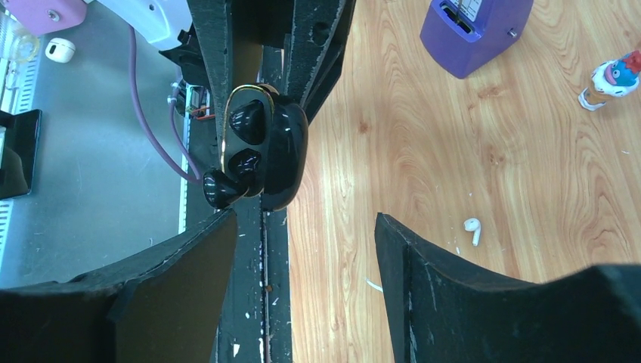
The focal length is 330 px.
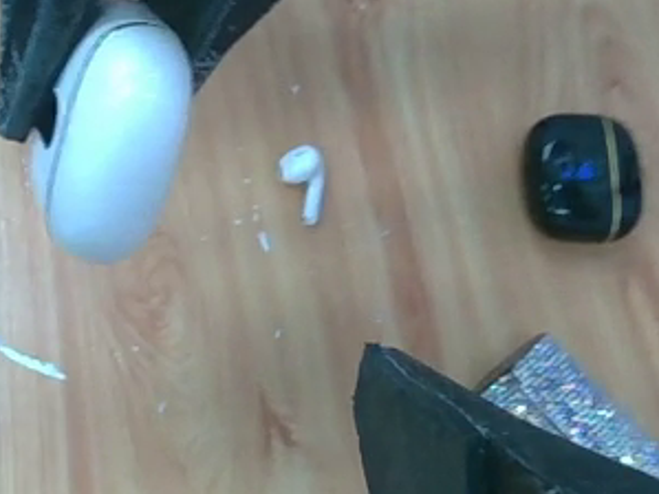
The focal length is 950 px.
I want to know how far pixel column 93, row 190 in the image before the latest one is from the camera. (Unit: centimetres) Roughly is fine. Roughly 53 centimeters
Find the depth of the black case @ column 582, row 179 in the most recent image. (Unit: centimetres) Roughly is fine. Roughly 40 centimeters
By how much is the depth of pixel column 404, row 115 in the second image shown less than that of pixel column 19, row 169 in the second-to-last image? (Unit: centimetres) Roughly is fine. 16 centimeters
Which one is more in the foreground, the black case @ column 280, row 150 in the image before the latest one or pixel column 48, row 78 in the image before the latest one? The black case @ column 280, row 150 in the image before the latest one
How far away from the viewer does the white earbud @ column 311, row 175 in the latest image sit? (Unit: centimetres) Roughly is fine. Roughly 39 centimeters
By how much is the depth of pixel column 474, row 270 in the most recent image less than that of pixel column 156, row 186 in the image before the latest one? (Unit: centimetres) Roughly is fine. 10 centimeters
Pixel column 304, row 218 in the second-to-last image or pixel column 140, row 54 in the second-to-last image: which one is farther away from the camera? Pixel column 140, row 54 in the second-to-last image
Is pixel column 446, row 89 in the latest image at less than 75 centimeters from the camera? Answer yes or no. Yes
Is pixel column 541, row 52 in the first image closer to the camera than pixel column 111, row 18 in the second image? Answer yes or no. No
